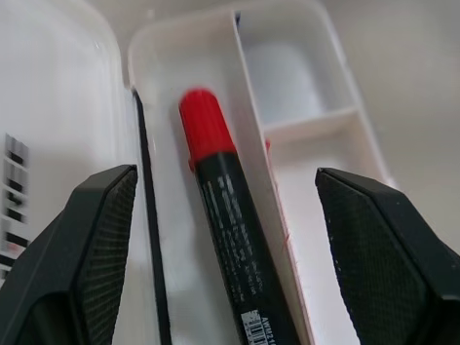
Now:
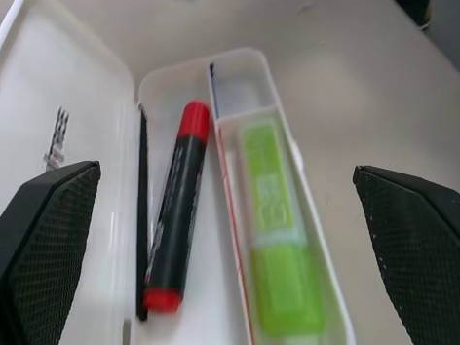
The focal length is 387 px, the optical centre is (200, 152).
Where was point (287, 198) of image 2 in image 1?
hidden
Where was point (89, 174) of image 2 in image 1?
on the gripper
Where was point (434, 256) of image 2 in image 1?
on the gripper
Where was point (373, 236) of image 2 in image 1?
on the gripper
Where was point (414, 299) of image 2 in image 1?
on the gripper
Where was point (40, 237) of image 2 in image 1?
on the gripper
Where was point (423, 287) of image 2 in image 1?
on the gripper
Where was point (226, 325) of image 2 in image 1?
out of view
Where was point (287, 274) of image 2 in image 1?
out of view
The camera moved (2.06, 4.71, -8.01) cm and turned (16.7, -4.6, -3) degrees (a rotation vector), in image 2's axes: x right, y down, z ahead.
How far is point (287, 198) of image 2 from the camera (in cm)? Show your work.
Match in image 1: hidden, so can't triangulate
Depth by eye: about 19.4 cm
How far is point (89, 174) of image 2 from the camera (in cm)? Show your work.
Match in image 1: it moves with the camera, so can't triangulate
Depth by eye: about 9.6 cm
